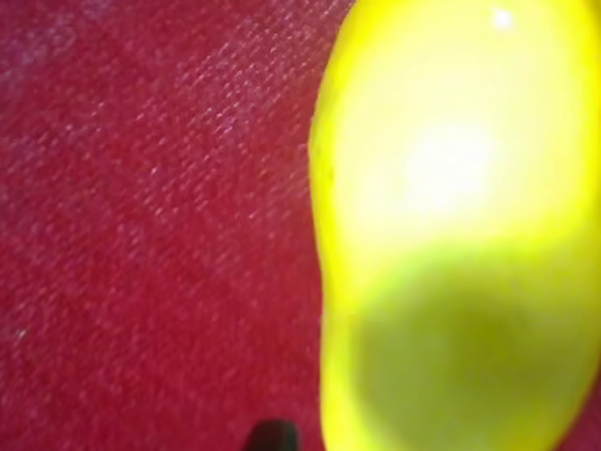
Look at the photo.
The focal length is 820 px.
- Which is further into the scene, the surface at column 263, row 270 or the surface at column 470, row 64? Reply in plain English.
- The surface at column 263, row 270 is farther.
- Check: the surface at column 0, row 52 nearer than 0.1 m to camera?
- no
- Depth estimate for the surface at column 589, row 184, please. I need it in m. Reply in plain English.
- The surface at column 589, row 184 sits about 0.148 m away.
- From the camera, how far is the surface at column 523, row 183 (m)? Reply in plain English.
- About 0.146 m.
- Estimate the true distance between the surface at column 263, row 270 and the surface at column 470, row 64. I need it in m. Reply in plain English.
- About 0.075 m, straight-line.
